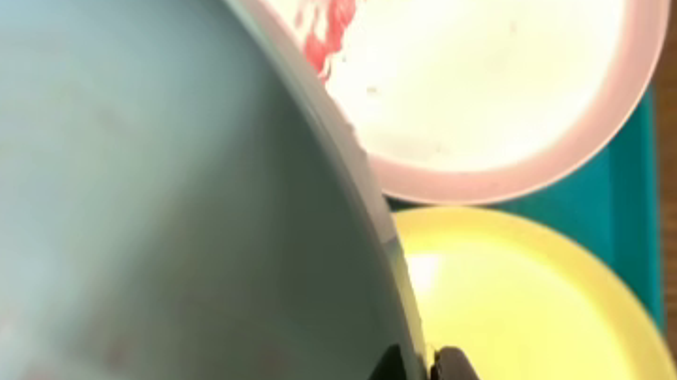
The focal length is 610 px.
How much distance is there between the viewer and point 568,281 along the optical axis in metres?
0.242

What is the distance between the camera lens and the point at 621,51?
0.812 feet

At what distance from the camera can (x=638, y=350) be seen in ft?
0.786

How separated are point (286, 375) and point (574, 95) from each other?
0.631ft

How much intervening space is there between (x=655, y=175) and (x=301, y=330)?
0.217 metres

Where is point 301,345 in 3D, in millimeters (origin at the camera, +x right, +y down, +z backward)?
(-6, 27, -110)

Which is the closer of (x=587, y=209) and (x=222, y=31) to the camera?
(x=222, y=31)

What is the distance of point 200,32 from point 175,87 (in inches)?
0.42

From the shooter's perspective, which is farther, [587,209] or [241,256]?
[587,209]

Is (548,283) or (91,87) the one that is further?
(548,283)

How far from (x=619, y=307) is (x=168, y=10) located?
8.28 inches

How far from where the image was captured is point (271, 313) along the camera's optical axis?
0.365 ft

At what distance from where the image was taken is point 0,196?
0.428ft

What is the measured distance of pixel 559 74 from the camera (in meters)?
0.256

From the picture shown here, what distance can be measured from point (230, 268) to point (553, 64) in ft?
0.644

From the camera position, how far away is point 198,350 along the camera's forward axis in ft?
0.393

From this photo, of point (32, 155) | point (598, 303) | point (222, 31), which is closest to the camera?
point (222, 31)

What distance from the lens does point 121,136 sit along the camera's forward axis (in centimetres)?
11.5

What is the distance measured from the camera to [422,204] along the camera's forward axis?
239 mm

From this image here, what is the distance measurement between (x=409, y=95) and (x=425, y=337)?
3.91 inches

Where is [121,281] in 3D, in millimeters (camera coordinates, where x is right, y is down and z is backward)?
(-41, 17, -124)

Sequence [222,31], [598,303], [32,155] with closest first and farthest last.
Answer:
1. [222,31]
2. [32,155]
3. [598,303]

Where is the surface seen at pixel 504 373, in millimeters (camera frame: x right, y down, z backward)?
(68, 74, -245)
